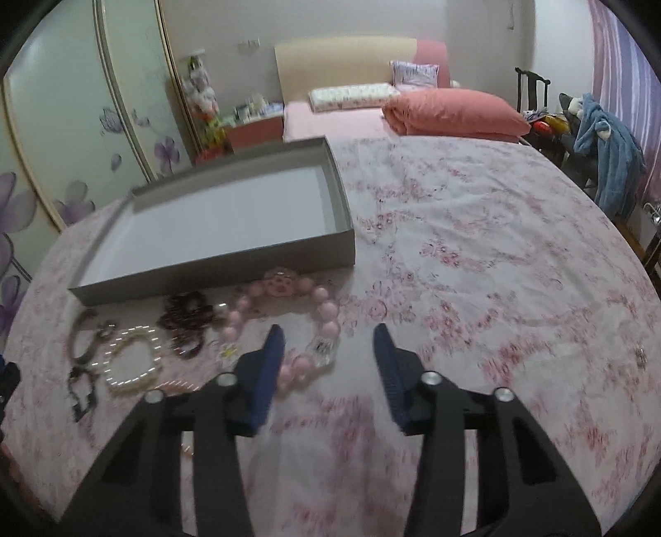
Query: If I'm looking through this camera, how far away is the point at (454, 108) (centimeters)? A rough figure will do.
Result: 87
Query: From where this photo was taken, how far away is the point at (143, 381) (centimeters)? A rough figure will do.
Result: 14
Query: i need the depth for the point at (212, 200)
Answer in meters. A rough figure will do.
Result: 0.29
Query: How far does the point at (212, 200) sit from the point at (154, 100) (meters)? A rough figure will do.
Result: 1.82
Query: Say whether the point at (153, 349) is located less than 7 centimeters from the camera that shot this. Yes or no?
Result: no
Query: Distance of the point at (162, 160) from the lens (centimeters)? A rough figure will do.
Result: 139
